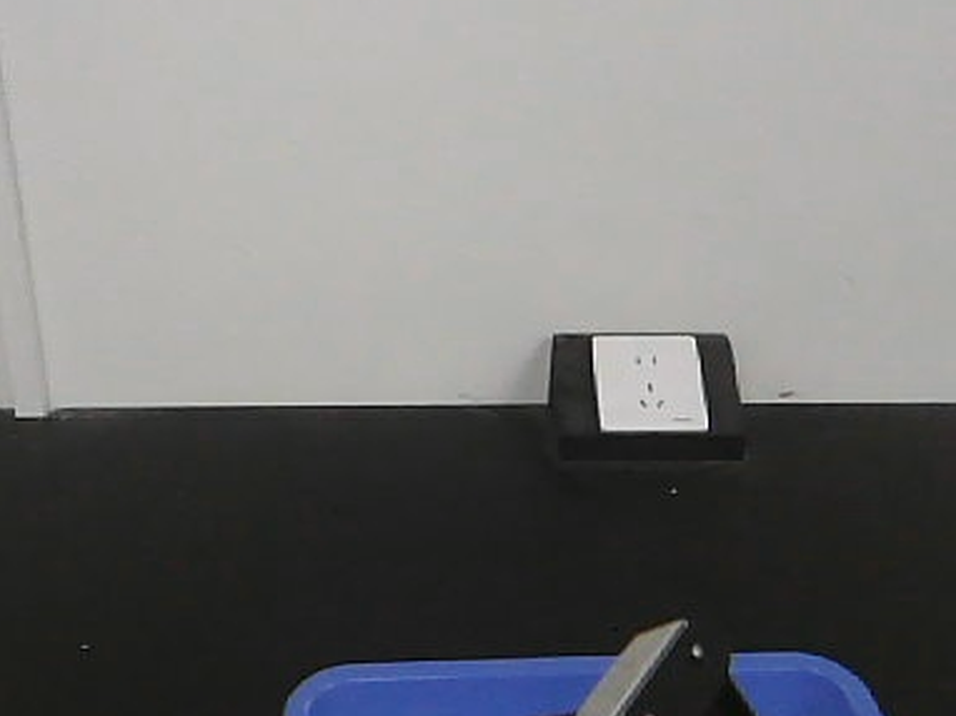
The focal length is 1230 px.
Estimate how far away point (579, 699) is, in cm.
71.7
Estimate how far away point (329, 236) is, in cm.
99.0
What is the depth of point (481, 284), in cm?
100.9
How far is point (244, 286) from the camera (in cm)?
100.2
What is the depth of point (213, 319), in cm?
101.1
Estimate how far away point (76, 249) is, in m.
0.987
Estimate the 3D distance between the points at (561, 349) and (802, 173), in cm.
23.6
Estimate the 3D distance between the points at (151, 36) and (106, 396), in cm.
31.0
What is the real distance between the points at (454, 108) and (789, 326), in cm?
33.7
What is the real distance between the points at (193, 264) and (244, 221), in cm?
5.6
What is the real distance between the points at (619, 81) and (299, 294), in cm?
30.7
